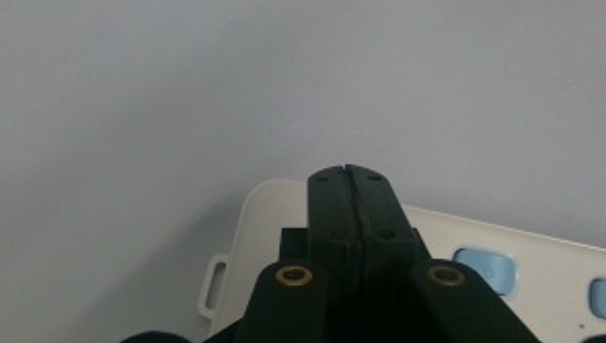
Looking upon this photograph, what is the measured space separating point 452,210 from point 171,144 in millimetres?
109

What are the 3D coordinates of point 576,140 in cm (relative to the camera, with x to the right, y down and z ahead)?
(11.0, -1.2, 17.7)

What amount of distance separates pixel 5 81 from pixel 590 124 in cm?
23.4

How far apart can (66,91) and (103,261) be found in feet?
0.227

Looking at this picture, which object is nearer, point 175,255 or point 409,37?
point 175,255

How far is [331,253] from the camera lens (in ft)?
0.259

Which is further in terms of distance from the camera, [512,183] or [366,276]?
[512,183]

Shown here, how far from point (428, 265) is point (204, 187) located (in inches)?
4.24

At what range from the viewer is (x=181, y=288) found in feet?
0.507

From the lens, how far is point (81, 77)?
0.176 m

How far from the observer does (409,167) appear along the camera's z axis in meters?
0.171

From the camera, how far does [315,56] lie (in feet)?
0.601

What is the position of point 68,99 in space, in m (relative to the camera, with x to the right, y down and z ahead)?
(-0.091, -0.028, 0.173)

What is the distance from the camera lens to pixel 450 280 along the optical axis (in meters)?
0.071

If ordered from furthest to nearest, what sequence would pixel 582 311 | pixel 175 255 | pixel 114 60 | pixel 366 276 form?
pixel 114 60 > pixel 175 255 > pixel 582 311 > pixel 366 276

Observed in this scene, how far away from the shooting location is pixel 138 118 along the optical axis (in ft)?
0.564

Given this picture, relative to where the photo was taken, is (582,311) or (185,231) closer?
(582,311)

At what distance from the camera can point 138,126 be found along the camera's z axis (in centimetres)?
17.1

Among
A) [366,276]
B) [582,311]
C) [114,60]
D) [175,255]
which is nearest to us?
[366,276]

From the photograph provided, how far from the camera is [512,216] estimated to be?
16.7 cm

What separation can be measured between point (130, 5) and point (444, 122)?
0.453 feet

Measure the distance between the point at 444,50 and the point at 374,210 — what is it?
0.124 metres

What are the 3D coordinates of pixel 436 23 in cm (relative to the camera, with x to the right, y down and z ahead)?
(5.7, -6.3, 19.1)
